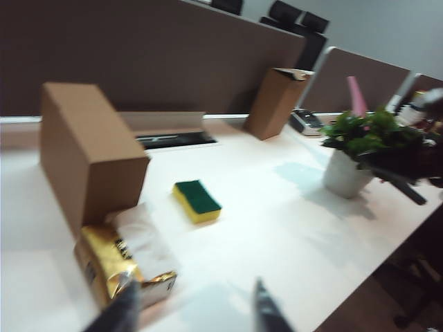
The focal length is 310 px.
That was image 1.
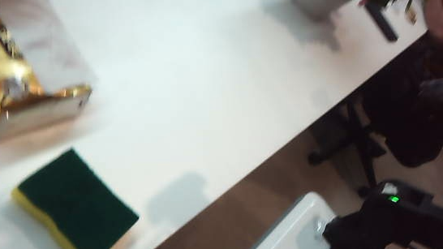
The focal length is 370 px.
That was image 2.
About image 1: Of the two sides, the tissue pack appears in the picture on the left.
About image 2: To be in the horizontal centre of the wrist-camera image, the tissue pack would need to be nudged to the right.
